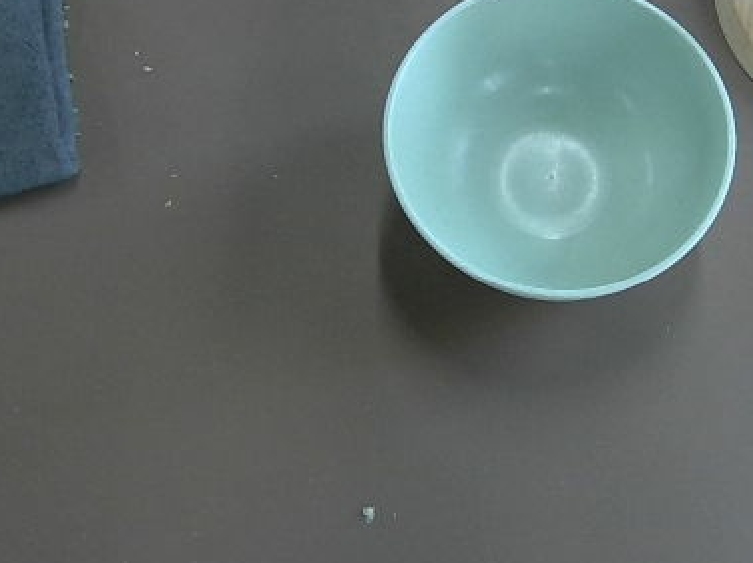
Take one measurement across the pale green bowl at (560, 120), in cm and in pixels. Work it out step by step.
Real size ≈ 13.3 cm
Edges: (385, 139), (734, 139)
Size in the image = 734 - 385 = 349 px
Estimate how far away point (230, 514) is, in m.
0.355
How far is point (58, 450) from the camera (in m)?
0.363
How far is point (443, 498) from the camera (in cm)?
35.8
